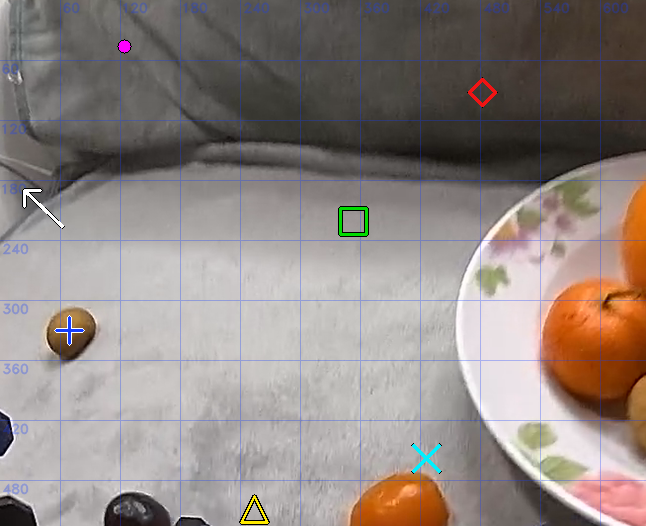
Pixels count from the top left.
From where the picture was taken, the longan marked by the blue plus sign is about 30.2 centimeters away.
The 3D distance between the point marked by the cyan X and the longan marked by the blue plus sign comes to 20.5 centimeters.
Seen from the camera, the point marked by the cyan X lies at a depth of 18.7 centimeters.
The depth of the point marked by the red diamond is 27.0 centimeters.
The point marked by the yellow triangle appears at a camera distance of 19.2 centimeters.
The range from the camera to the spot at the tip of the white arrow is 50.2 centimeters.
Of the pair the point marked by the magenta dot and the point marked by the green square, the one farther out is the point marked by the magenta dot.
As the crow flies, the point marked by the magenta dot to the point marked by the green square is 24.0 centimeters.
